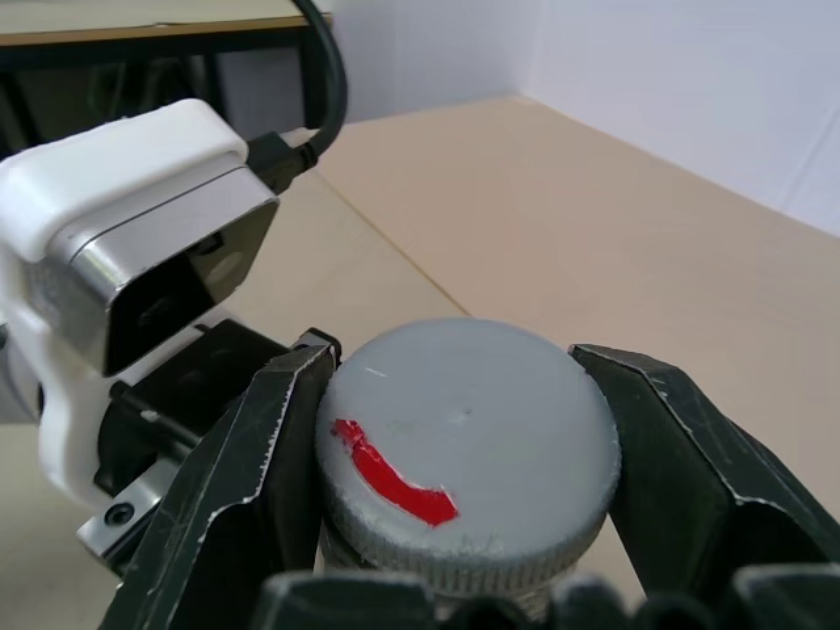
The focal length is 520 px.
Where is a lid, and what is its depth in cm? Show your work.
Position in the image: (467, 460)
Edges: (320, 410), (608, 506)
Apparent size = sqrt((608 - 320)^2 + (506 - 410)^2) = 304 px
Actual size: about 4.5 cm
Distance = focal length * actual size / apparent size = 520 * 4.5 / 304 = 7.7 cm
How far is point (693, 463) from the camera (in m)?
0.06
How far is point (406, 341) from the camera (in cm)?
9.6
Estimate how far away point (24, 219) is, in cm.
8.4
